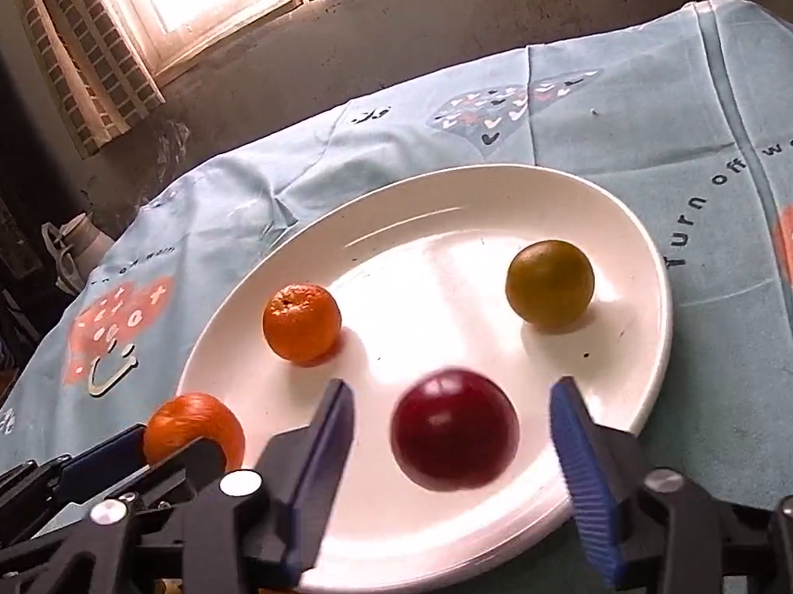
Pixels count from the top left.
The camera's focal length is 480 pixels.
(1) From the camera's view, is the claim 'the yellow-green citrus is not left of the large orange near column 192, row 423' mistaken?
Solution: No
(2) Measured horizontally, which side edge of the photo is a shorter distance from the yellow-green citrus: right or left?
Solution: Right
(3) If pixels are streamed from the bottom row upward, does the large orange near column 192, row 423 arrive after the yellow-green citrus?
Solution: No
